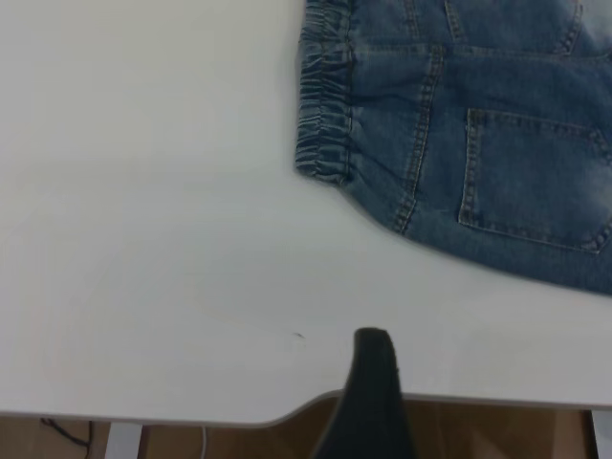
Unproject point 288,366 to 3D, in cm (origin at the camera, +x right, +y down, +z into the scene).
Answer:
(-1.6, 8.5, 38.2)

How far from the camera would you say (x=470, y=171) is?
0.46m

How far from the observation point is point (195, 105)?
476 millimetres

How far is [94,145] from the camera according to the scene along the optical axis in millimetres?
450

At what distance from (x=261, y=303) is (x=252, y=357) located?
3.9cm

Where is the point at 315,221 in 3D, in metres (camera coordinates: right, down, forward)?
(0.002, -0.011, 0.441)

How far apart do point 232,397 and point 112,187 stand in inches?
7.19

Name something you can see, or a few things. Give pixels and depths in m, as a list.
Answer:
- waistband (322, 105): 0.463 m

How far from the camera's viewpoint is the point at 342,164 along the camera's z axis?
0.45 metres

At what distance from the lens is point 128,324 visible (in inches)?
15.22

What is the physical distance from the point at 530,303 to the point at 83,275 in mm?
314

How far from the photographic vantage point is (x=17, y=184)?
1.412ft

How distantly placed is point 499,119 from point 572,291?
151 mm

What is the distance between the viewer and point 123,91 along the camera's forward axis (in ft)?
1.55

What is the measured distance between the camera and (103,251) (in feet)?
1.35
